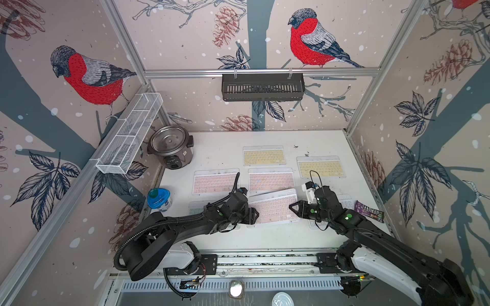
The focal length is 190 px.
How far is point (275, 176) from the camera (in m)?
1.013
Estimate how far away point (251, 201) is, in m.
0.916
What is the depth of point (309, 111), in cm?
117.2
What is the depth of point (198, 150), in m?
1.144
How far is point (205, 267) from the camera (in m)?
0.735
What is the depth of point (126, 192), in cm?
84.5
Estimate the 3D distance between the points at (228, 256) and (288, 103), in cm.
87.1
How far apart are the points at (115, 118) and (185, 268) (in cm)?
65.7
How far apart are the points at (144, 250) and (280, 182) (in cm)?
69.5
